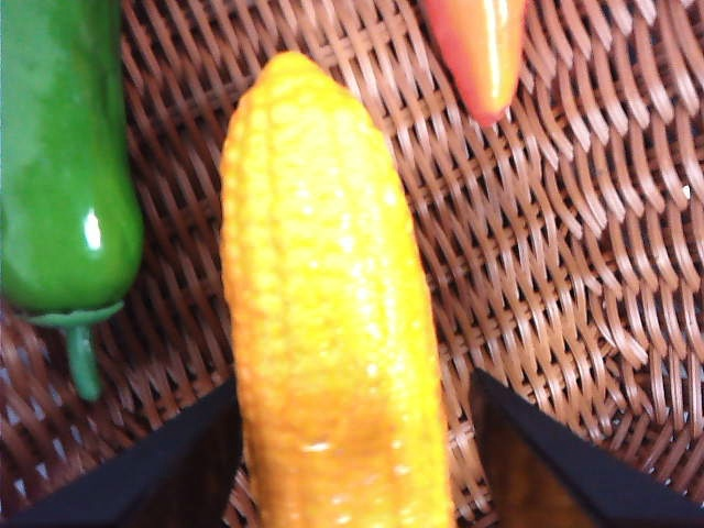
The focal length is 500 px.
What's the length of the vector from the spot at column 680, row 89 to the spot at column 276, row 222?
[a] 3 in [b] 7 in [c] 4 in
=> c
Estimate how far from the lens the spot at column 276, row 222 is.
[a] 3 in [b] 4 in [c] 6 in
=> b
How far is it from the spot at column 399, row 502 over to the spot at column 77, row 73?
[a] 3 in [b] 4 in
=> b
What distance separates the spot at column 77, row 73 from the camera?
[a] 7 in [b] 22 in [c] 13 in [d] 4 in
=> d
Tell me the distance from the camera to the spot at column 419, row 210.
[a] 6 in [b] 11 in [c] 3 in
=> a
